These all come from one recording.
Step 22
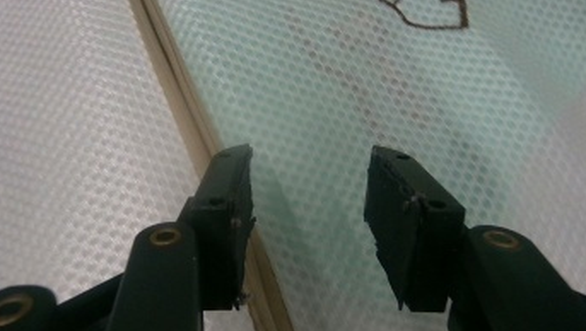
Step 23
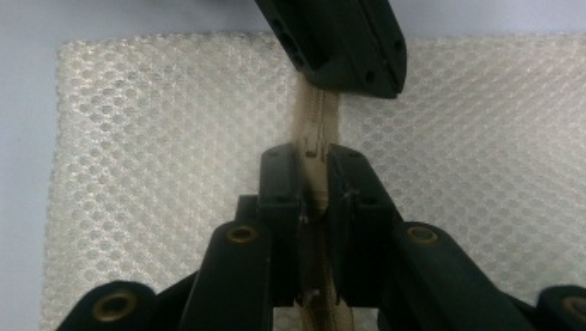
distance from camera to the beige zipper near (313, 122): 101 mm
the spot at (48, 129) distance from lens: 117 mm
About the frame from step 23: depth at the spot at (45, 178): 114 mm
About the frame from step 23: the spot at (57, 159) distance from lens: 114 mm
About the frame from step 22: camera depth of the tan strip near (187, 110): 138 mm
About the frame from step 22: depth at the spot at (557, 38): 175 mm
